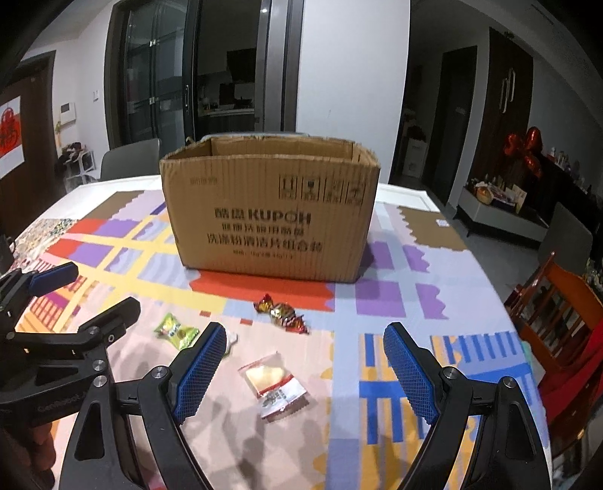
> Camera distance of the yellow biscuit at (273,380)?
0.184 m
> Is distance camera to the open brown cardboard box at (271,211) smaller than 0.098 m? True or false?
False
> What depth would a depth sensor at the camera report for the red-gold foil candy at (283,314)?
0.233 m
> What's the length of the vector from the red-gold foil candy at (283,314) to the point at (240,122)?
3.511 m
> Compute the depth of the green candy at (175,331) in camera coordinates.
0.208 m
